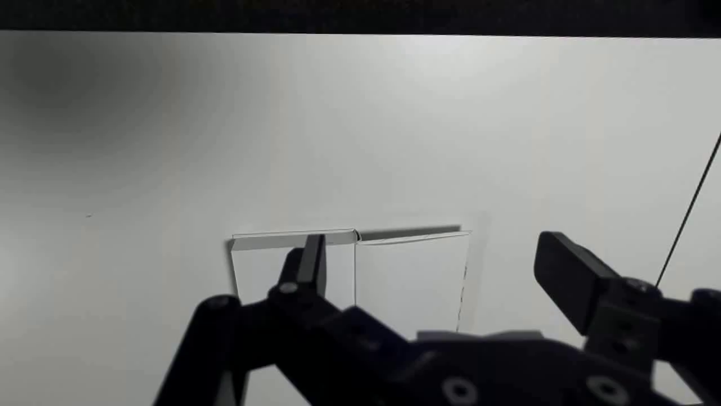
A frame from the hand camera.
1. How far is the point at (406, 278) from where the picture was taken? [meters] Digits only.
0.598
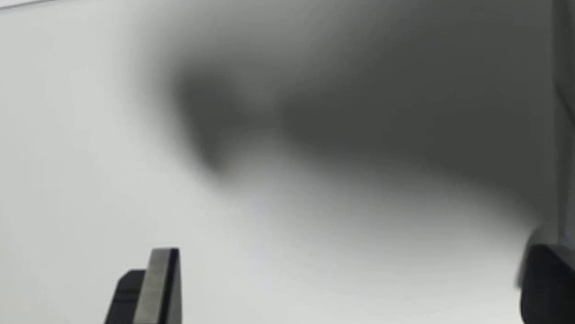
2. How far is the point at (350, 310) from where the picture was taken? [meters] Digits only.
0.203
